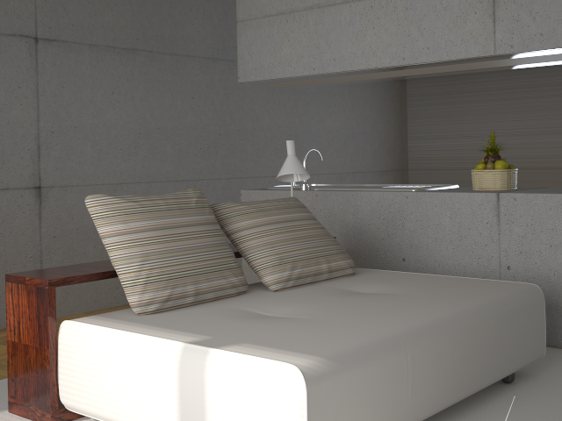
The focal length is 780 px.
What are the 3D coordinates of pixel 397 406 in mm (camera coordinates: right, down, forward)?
(493, 828, 3314)

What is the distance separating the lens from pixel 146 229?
4.12 meters

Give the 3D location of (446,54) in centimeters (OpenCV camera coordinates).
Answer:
(119, -112, 544)

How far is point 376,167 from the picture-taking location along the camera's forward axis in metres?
9.99

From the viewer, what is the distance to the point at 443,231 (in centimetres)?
557

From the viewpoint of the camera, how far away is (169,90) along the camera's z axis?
24.5ft

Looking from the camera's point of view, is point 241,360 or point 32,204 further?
point 32,204

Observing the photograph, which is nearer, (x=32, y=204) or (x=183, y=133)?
(x=32, y=204)

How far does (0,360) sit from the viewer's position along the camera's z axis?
17.4ft

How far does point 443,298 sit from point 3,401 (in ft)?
8.02

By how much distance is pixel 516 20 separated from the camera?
5.06 metres

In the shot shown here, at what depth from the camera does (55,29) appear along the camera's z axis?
21.5 ft

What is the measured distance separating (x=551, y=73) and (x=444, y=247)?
177 inches

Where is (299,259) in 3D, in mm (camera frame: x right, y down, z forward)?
(115, 288, 4658)

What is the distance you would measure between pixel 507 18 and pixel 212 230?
8.11ft

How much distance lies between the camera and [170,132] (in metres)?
7.48

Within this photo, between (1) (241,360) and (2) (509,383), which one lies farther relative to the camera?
(2) (509,383)

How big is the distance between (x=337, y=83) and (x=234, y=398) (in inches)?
174

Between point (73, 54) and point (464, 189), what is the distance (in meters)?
3.47

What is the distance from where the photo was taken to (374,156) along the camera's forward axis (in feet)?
32.6

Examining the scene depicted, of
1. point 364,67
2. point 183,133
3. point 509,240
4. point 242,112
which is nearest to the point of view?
point 509,240

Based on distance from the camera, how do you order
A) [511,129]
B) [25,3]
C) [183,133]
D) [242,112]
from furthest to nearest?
[511,129]
[242,112]
[183,133]
[25,3]

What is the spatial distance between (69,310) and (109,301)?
392mm
